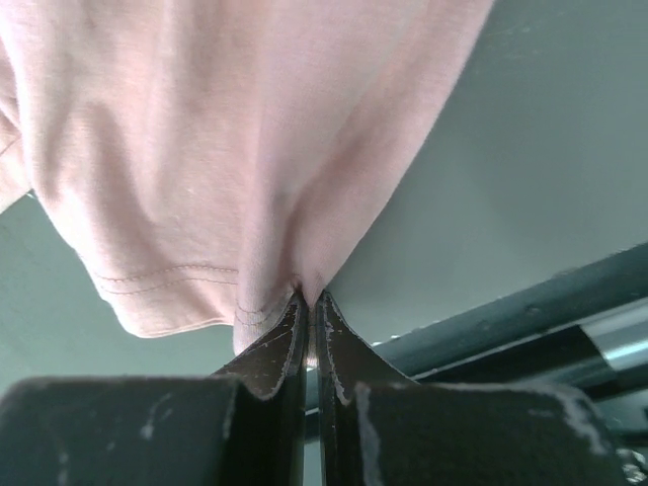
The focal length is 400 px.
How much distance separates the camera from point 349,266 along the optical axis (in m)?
0.14

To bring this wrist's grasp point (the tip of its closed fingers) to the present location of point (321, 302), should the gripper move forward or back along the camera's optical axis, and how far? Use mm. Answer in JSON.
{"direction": "back", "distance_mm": 19}

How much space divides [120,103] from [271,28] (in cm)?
5.4

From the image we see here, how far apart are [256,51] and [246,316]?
90 mm

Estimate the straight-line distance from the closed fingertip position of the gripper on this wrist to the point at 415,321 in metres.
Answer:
0.04

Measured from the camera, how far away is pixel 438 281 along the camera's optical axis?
14.1 centimetres

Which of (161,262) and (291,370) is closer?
(291,370)

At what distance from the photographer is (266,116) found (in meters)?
0.12

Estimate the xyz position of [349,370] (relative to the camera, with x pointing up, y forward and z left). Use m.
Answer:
(-0.025, 0.079, -0.005)

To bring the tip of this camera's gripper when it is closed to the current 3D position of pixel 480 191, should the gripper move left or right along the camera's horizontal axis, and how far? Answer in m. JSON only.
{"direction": "right", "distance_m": 0.052}

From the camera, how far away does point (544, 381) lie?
0.505ft

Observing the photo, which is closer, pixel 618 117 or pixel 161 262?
pixel 618 117

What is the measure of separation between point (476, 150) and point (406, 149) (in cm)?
2.1

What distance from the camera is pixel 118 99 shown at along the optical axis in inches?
4.79

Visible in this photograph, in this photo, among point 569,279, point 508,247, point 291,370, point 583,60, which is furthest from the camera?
point 569,279

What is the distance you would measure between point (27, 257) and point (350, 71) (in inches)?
6.01

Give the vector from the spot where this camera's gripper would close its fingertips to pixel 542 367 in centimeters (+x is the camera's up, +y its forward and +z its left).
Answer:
(-2.8, 0.6, -9.0)

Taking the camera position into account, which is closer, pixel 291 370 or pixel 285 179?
pixel 291 370

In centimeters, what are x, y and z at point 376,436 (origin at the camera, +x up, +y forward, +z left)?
(-1.5, 3.1, -0.4)

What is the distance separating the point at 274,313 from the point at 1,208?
0.11 meters

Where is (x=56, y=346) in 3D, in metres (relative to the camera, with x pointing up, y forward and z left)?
(-0.049, 0.191, 0.131)

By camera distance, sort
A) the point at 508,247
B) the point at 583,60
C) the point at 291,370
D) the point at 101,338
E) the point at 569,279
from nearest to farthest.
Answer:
the point at 291,370, the point at 583,60, the point at 508,247, the point at 569,279, the point at 101,338

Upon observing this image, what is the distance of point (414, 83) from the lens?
108 mm

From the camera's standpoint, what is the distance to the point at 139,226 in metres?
0.14

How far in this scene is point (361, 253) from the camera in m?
0.14

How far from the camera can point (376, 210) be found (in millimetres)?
128

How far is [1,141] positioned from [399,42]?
0.14 meters
